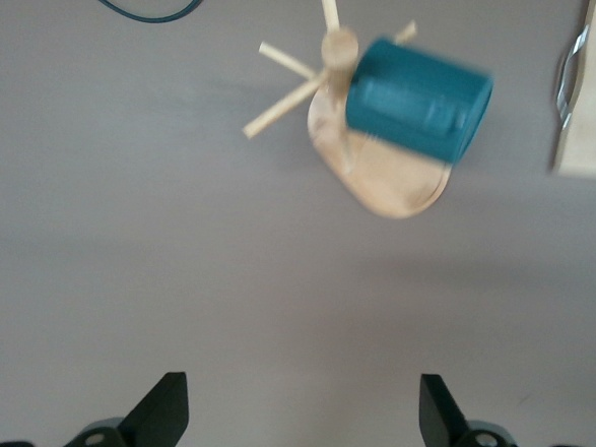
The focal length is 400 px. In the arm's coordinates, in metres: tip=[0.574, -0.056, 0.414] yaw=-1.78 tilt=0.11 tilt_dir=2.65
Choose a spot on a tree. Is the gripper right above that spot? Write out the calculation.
Tree: pixel (382, 179)
Spot straight below the gripper: (329, 236)
Gap right in the picture ~ 0.075 m
Gap up in the picture ~ 0.081 m
Picture right, in the arm's axes = (cos(yaw), sin(yaw)) = (cos(-1.78), sin(-1.78)) = (-0.208, -0.978)
Picture up, in the arm's axes = (-sin(yaw), cos(yaw)) = (0.978, -0.208)
Move = gap right * picture right + gap up * picture up = 0.075 * (-0.208, -0.978) + 0.081 * (0.978, -0.208) = (0.064, -0.090) m
New position = tip + move = (0.574, -0.056) + (0.064, -0.090) = (0.638, -0.146) m
Length of the move = sqrt(0.064**2 + (-0.090)**2) = 0.110 m
Lined up (within 0.02 m)? 0.110 >= 0.02, so no
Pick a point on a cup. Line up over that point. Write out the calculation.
Cup: pixel (416, 96)
Spot straight below the gripper: (329, 236)
Gap right in the picture ~ 0.073 m
Gap up in the picture ~ 0.144 m
Picture right, in the arm's axes = (cos(yaw), sin(yaw)) = (cos(-1.78), sin(-1.78)) = (-0.208, -0.978)
Picture up, in the arm's axes = (-sin(yaw), cos(yaw)) = (0.978, -0.208)
Move = gap right * picture right + gap up * picture up = 0.073 * (-0.208, -0.978) + 0.144 * (0.978, -0.208) = (0.126, -0.101) m
New position = tip + move = (0.574, -0.056) + (0.126, -0.101) = (0.700, -0.157) m
Length of the move = sqrt(0.126**2 + (-0.101)**2) = 0.161 m
Already lined up (within 0.02 m)? 0.161 >= 0.02, so no
